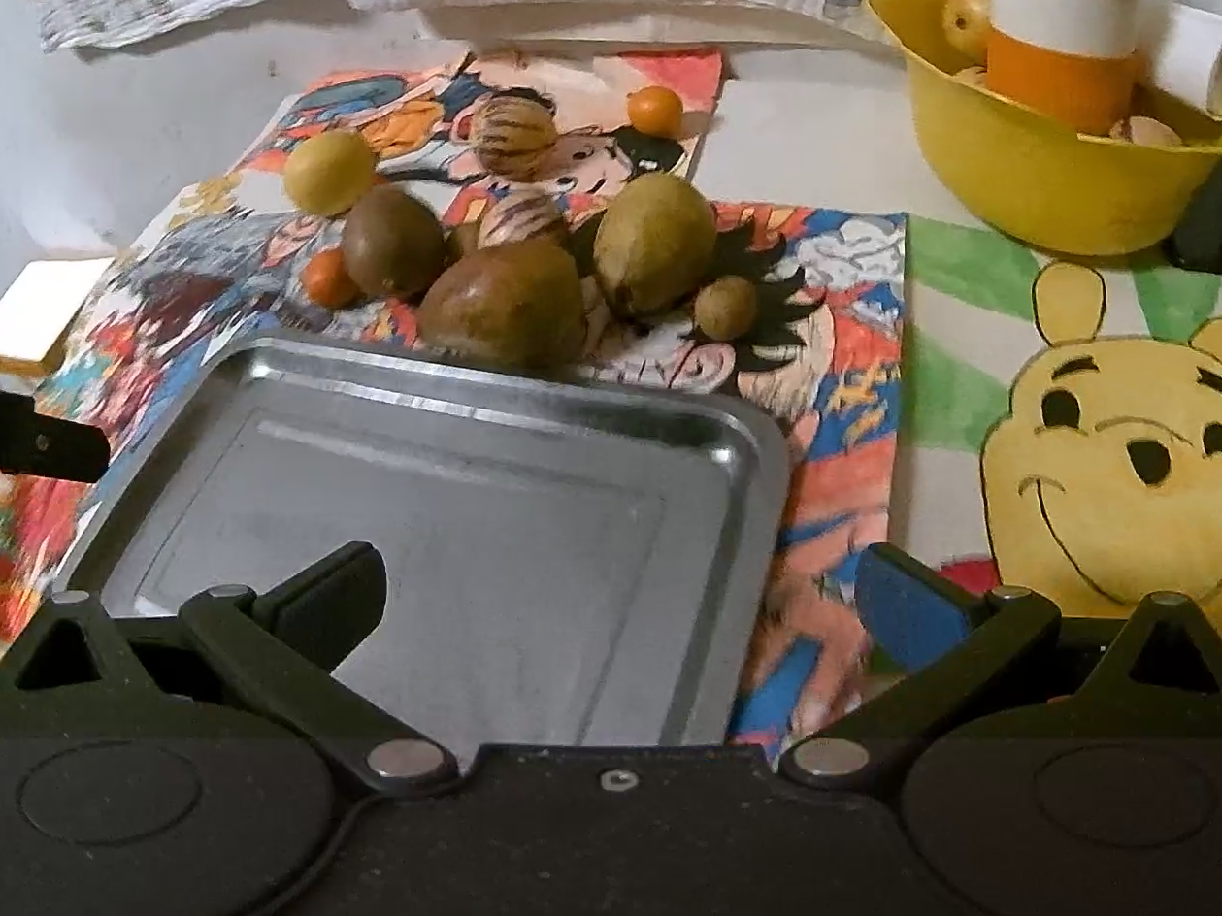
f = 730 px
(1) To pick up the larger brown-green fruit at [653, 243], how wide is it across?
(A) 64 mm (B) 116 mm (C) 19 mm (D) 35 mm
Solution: (A) 64 mm
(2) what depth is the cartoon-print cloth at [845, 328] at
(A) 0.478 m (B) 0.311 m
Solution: (B) 0.311 m
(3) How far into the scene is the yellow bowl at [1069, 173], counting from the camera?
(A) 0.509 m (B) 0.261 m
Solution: (B) 0.261 m
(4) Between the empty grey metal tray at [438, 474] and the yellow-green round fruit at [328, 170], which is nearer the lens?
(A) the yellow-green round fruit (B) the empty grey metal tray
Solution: (B) the empty grey metal tray
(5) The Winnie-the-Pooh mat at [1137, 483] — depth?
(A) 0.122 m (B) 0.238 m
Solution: (B) 0.238 m
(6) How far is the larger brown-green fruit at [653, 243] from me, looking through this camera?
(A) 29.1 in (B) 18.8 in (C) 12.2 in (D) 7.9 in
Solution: (C) 12.2 in
